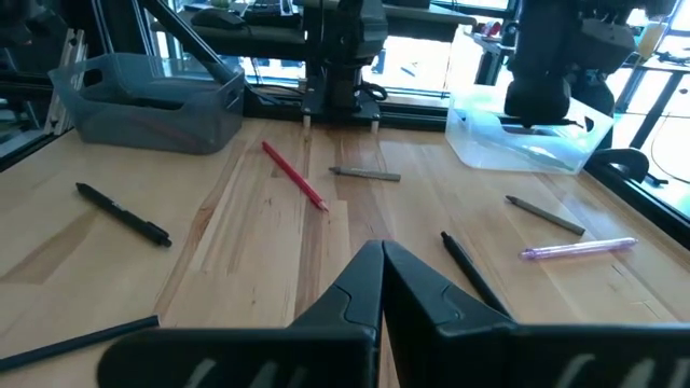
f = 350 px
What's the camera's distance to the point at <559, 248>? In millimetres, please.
About 341 mm.
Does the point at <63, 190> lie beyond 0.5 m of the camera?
No
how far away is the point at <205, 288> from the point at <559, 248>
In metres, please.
Somewhere around 0.326 m.
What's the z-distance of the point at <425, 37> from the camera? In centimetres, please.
Looks like 92.8 cm.
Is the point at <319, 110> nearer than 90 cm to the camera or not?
Yes
